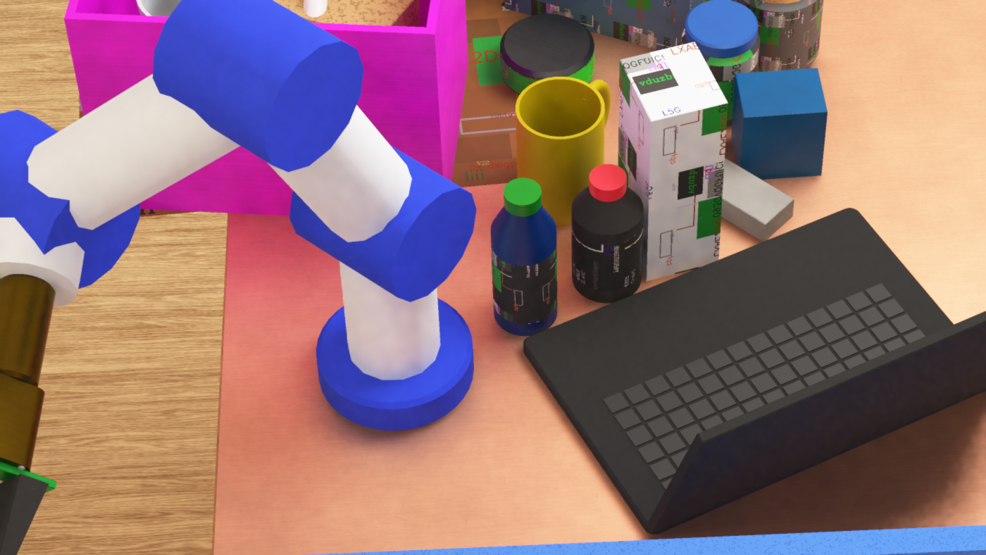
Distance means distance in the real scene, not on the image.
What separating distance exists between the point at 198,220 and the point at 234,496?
118.5cm

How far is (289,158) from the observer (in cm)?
171.8

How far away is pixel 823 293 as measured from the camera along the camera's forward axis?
2.13 meters

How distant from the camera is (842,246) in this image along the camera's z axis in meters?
2.16

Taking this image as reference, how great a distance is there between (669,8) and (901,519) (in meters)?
0.56

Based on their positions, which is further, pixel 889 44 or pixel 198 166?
pixel 889 44

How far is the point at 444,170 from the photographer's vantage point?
85.66 inches

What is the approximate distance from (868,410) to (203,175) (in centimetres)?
61.5

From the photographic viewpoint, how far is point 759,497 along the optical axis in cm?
200.3

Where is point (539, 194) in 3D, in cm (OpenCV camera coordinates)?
(3.7, -6.6, 202.8)

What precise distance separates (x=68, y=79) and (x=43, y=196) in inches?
60.59

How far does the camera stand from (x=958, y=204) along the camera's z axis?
2.21 metres

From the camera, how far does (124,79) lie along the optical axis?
2.11 metres

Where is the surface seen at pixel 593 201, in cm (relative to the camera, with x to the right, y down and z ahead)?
(8.1, -6.2, 207.8)

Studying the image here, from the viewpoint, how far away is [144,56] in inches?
82.33

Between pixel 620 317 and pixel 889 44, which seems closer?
pixel 620 317

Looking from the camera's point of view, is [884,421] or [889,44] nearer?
[884,421]
